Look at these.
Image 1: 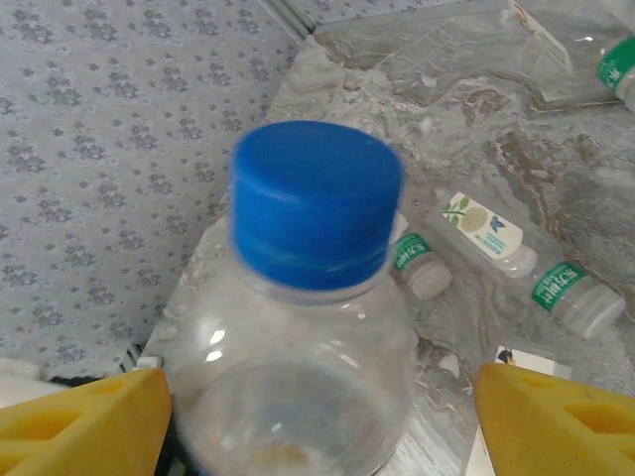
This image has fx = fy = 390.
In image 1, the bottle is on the right.
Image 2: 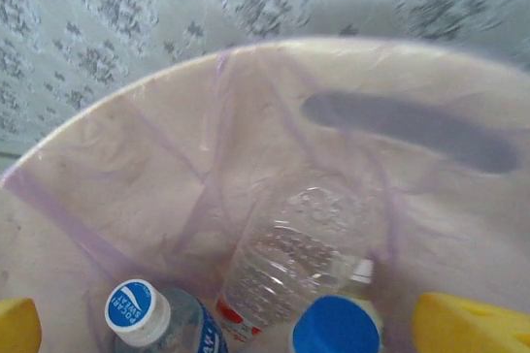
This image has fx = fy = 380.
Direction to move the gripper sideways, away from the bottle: right.
